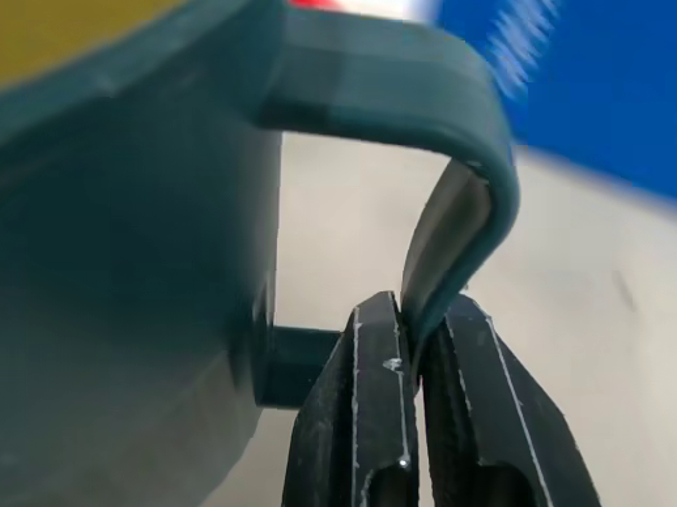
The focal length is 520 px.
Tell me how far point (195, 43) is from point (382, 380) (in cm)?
4.5

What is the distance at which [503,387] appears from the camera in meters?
0.065

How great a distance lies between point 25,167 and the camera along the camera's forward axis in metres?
0.046

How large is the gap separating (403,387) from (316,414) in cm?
1.1

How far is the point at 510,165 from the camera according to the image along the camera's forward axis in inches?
2.35

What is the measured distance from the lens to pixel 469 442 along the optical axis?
6.0 centimetres

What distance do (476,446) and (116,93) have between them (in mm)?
53

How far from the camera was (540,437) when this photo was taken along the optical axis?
2.40 inches

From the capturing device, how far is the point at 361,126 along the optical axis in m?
0.057

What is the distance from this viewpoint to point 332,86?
5.8 cm

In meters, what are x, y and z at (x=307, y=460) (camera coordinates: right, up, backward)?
(-0.004, -0.024, -0.061)

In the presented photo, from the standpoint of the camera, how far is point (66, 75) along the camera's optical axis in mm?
42

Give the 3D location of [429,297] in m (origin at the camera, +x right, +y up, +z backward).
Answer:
(0.013, -0.006, -0.074)

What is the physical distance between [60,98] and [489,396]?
56 mm

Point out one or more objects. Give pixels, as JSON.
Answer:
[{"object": "mug", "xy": [101, 196]}]
